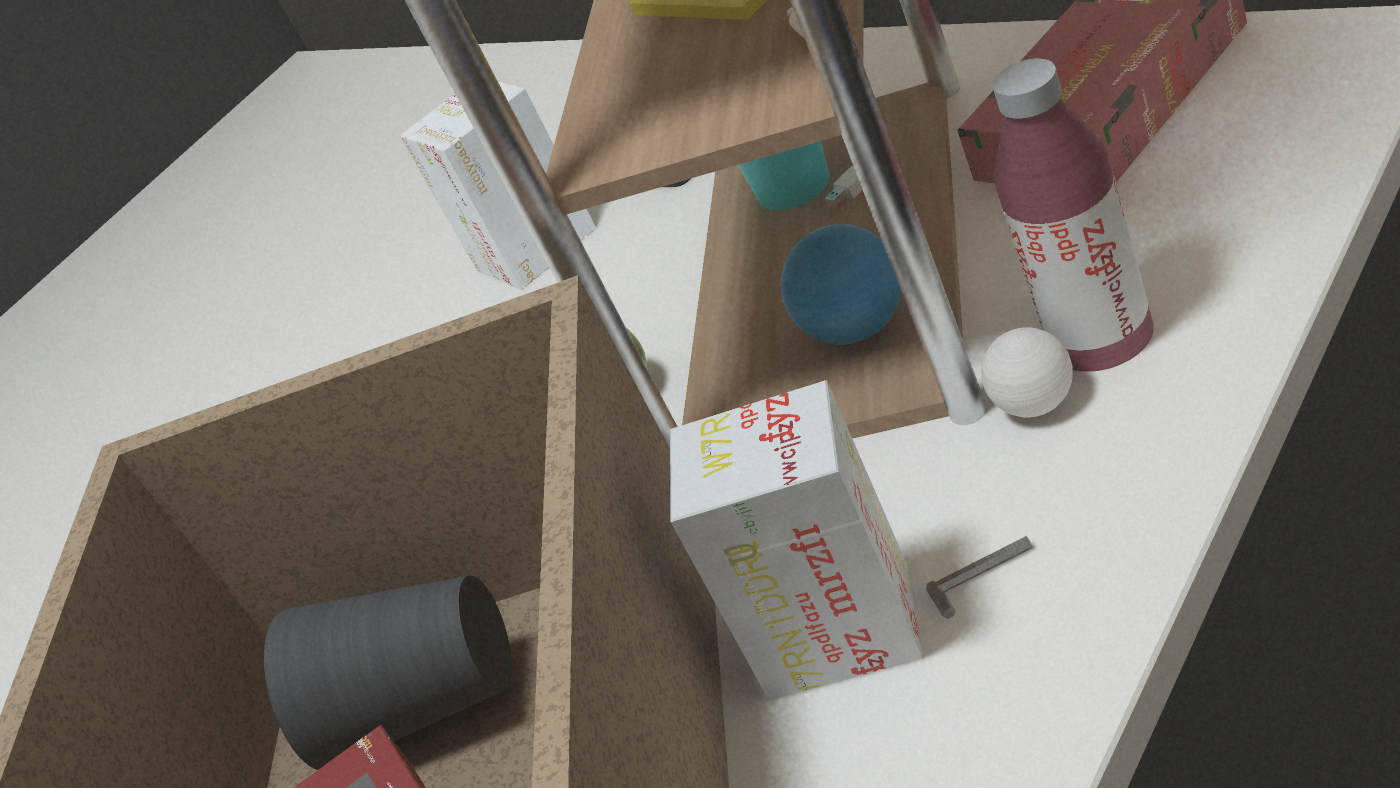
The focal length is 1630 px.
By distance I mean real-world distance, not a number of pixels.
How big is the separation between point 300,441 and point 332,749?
15.0cm

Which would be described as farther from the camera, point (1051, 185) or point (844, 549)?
point (1051, 185)

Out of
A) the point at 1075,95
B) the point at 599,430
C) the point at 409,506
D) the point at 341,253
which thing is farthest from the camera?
the point at 341,253

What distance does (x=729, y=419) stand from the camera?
2.364 feet

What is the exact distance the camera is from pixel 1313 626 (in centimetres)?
155.3

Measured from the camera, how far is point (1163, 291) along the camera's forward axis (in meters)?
0.87

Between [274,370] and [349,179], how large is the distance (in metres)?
0.25

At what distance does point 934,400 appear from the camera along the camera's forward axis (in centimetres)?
85.5

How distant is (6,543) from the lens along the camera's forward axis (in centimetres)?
112.2

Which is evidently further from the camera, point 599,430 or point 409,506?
point 409,506

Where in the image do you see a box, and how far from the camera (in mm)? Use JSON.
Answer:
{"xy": [793, 541], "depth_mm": 693}

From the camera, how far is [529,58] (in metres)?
1.40

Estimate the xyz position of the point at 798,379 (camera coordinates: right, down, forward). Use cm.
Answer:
(5.5, -0.8, 91.1)

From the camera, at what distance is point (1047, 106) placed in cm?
75.9

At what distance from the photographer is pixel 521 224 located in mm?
1101

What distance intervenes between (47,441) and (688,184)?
0.52m

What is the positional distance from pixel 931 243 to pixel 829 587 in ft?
1.03

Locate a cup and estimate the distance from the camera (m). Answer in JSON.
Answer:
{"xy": [383, 663], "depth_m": 0.771}

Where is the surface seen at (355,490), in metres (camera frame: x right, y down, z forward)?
(-0.174, 0.049, 0.825)
